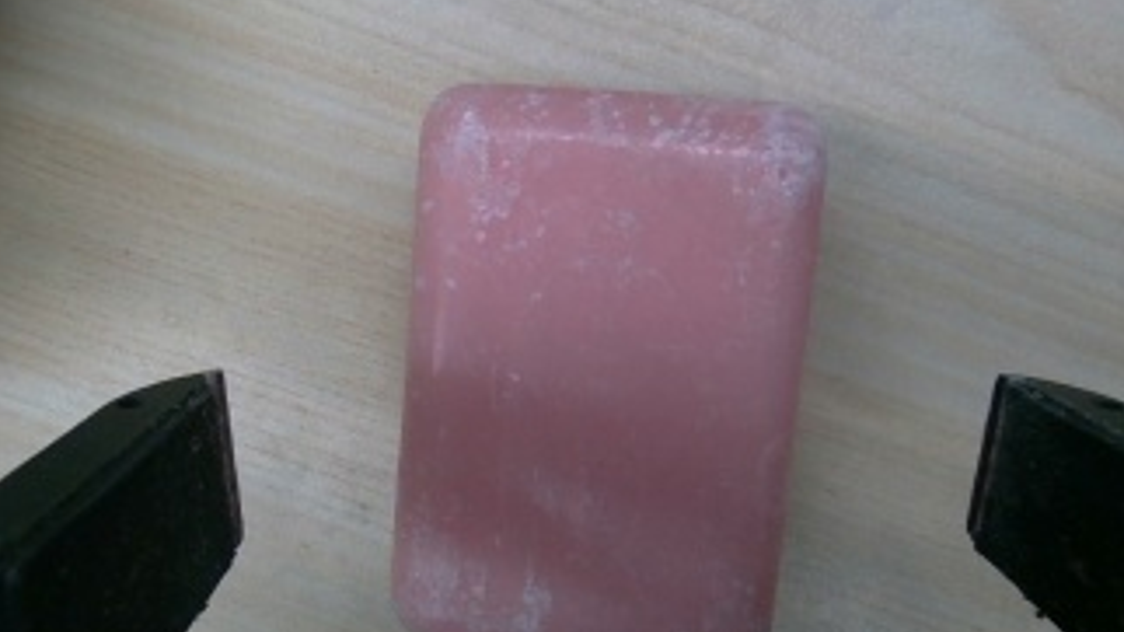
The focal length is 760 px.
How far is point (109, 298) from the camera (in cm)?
13.3
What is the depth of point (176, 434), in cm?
7.7
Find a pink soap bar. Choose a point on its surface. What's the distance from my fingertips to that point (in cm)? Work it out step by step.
Where the fingertips would meet: at (596, 392), depth ≈ 11.2 cm
Pink soap bar: at (616, 232), depth ≈ 9.5 cm
Ahead = object depth − fingertip depth = 9.5 − 11.2 = -1.7 cm
Right of the fingertips ≈ 0.1 cm
Down from the fingertips ≈ -2.1 cm
Straight-line distance = √(ahead² + right² + down²) = √((-1.7)² + 0.1² + (-2.1)²) = 2.7 cm
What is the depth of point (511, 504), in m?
0.10
